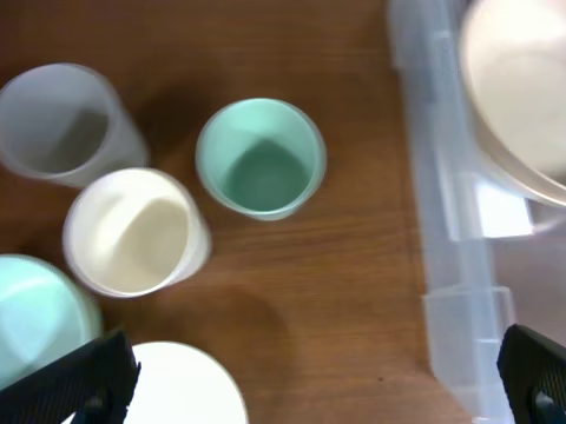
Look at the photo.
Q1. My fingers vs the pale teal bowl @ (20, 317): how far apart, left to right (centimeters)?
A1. 23.2 cm left.

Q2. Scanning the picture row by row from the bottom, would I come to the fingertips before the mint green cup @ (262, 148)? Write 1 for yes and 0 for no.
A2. 1.

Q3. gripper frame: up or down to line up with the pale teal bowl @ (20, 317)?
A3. Down.

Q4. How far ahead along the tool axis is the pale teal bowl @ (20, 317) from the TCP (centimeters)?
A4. 15.5 cm.

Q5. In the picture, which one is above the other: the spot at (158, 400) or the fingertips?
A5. The fingertips.

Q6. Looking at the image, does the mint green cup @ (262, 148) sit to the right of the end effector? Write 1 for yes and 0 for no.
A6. 0

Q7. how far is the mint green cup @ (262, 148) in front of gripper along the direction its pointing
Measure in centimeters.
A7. 23.0 cm.

